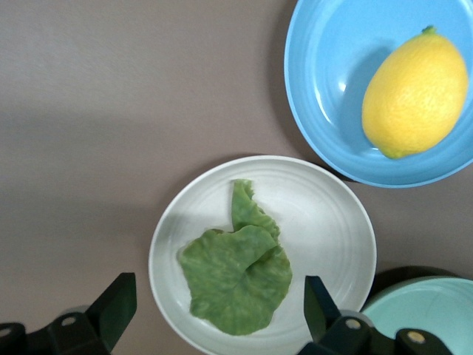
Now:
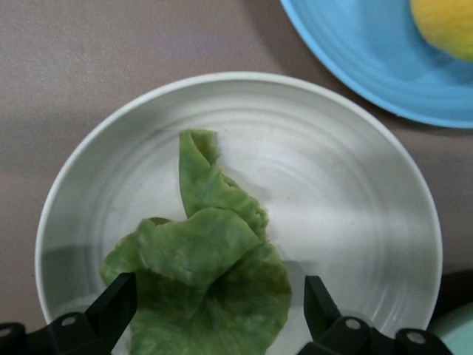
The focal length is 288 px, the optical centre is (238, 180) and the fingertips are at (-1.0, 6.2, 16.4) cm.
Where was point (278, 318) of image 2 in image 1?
[283, 292]
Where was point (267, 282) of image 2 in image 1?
[278, 268]
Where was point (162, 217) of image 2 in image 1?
[218, 228]
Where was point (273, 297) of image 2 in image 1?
[281, 278]
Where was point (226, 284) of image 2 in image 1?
[254, 269]
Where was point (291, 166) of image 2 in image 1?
[295, 201]
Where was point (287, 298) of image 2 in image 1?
[289, 278]
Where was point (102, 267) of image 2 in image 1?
[180, 257]
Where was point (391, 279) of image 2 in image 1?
[350, 269]
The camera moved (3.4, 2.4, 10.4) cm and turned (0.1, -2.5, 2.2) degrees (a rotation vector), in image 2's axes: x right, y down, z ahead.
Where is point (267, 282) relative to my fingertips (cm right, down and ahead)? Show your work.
Same point in image 1: (278, 268)
Lens distortion: small
Corrected for the turn = (278, 268) rotated by (-0.1, 2.5, -2.2) degrees = (294, 267)
Parallax in x = 294 - 267 = 27 px
Pixels from centre = 294 - 238 = 56 px
Depth = (focal length * move right - pixels from centre * move ahead) / parallax = (288 * 3.4 - 56 * 10.4) / 27 = (979.2 - 582.4) / 27 = 396.8 / 27 = 14.7 cm
Right of the camera = (x - centre x) * depth / focal length = (267 - 238) * 14.7 / 288 = 1.5 cm
Down from the camera = (y - centre y) * depth / focal length = (282 - 180) * 14.7 / 288 = 5.2 cm
From the fingertips = (right, down, depth) - fingertips = (1.5, 5.2, 14.7) - (-1.0, 6.2, 16.4) = (2.5, -1.0, -1.7) cm
Between the fingers? maybe
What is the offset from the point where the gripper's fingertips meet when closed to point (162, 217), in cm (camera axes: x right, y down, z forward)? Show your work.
Same point in image 1: (218, 228)
Lens distortion: small
Corrected for the turn = (218, 228) rotated by (-0.1, 2.5, -2.2) degrees = (232, 229)
Parallax in x = 232 - 162 = 70 px
Pixels from centre = 232 - 238 = -6 px
Depth = (focal length * move right - pixels from centre * move ahead) / parallax = (288 * 3.4 - (-6) * 10.4) / 70 = (979.2 - (-62.4)) / 70 = 1041.6 / 70 = 14.9 cm
Right of the camera = (x - centre x) * depth / focal length = (162 - 238) * 14.9 / 288 = -3.9 cm
Down from the camera = (y - centre y) * depth / focal length = (217 - 180) * 14.9 / 288 = 1.9 cm
From the fingertips = (right, down, depth) - fingertips = (-3.9, 1.9, 14.9) - (-1.0, 6.2, 16.4) = (-2.9, -4.3, -1.5) cm
Between the fingers? no
